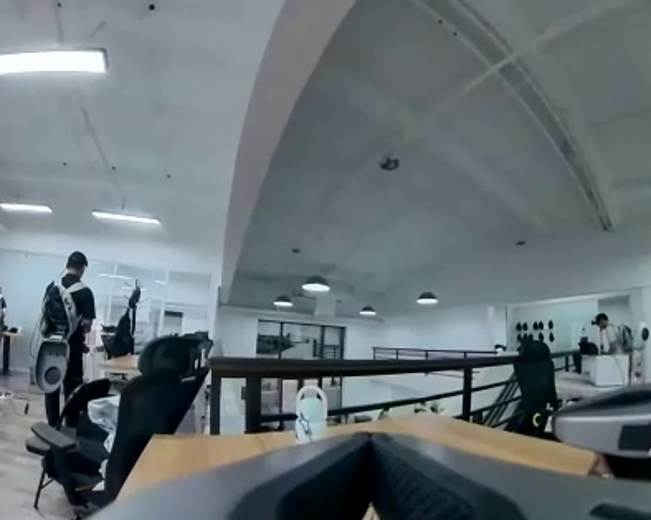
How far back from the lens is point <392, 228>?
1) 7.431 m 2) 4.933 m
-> 2
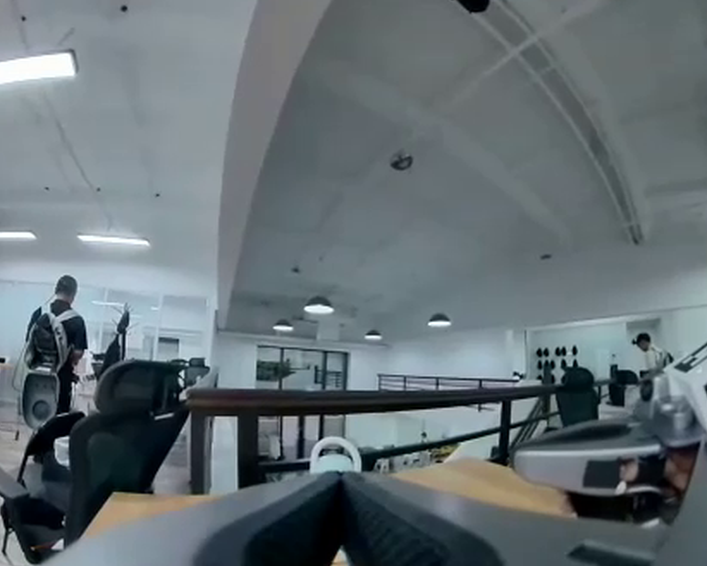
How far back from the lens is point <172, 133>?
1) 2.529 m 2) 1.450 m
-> 1
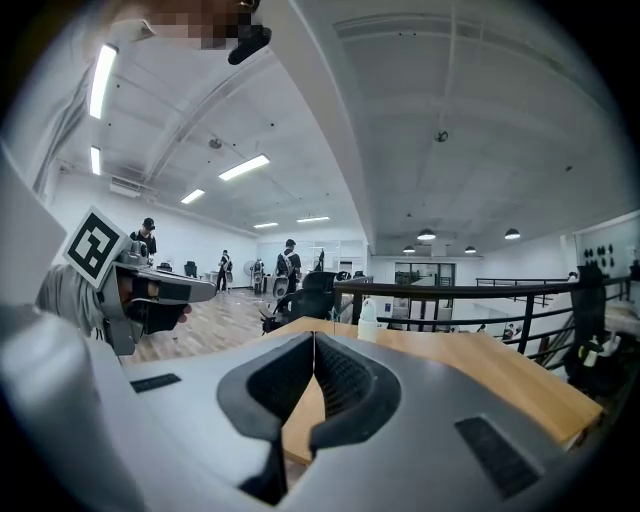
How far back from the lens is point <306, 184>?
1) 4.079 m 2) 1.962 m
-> 1
